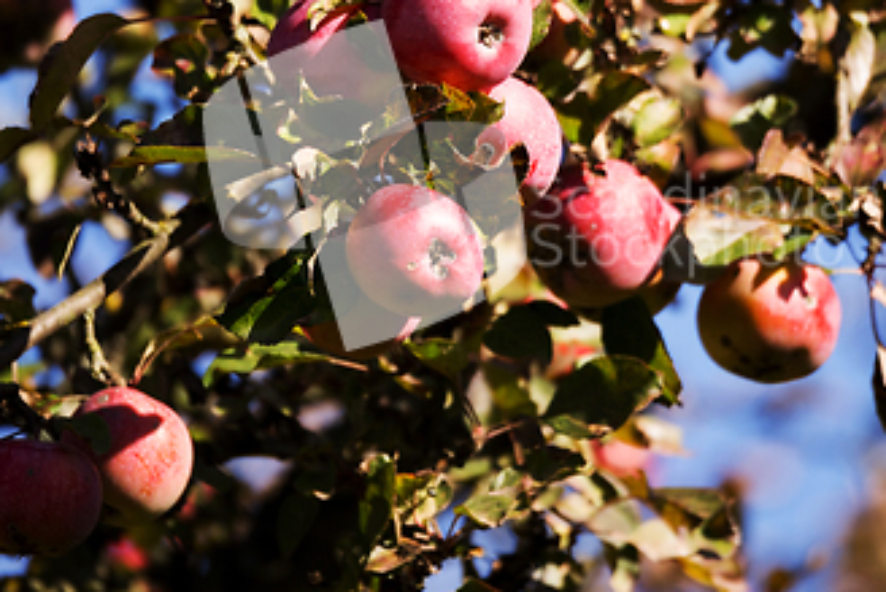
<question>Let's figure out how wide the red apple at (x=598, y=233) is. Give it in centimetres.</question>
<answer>About 7.4 cm.</answer>
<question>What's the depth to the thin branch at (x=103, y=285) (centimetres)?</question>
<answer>About 85.4 cm.</answer>
